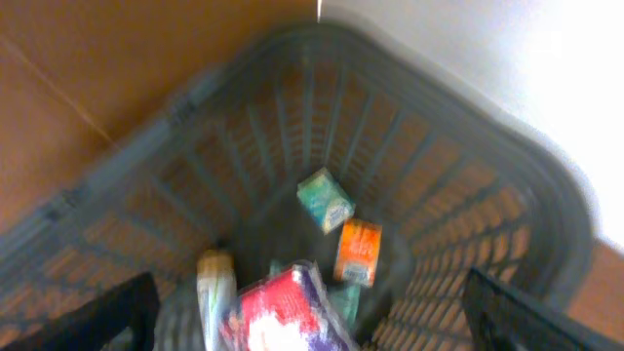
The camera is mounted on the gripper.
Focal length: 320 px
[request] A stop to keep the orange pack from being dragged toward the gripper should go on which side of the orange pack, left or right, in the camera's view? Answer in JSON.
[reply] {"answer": "left"}
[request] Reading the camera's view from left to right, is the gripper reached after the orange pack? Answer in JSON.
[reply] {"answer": "no"}
